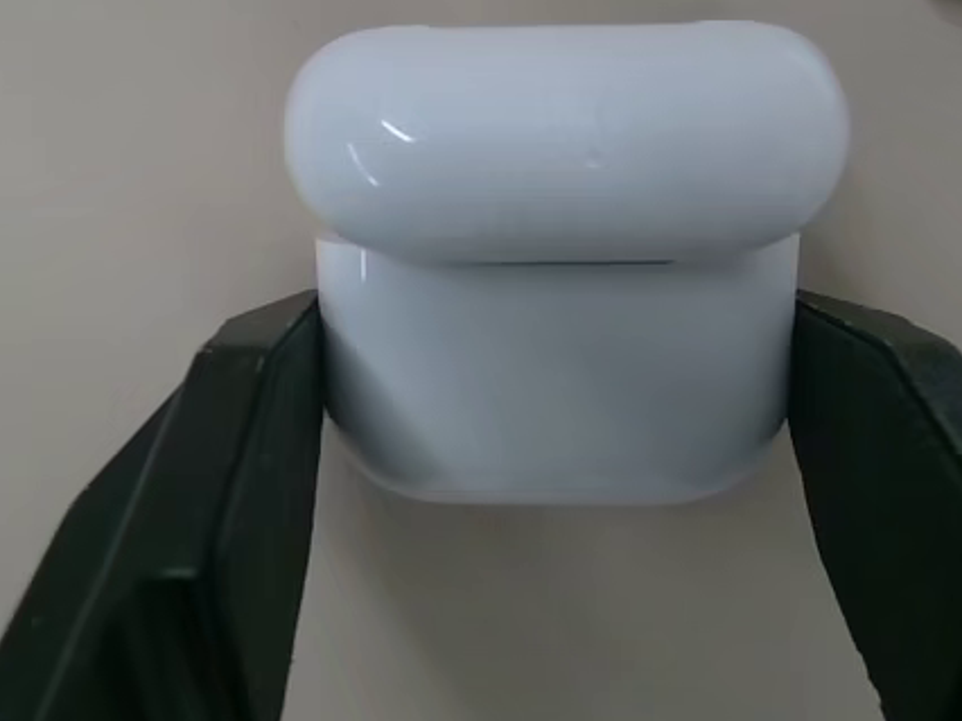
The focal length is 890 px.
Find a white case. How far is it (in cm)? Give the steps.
Pixel: (558, 276)
Edges: (317, 270), (798, 259)
Span in pixels = √((798 - 317)² + (270 - 259)²) = 481 px
True span ≈ 4.6 cm
Distance = focal length · true span / span in pixels = 890 · 4.6 / 481 = 8.5 cm
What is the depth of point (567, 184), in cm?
7.2
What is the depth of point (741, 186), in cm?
7.1
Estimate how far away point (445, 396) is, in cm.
8.7
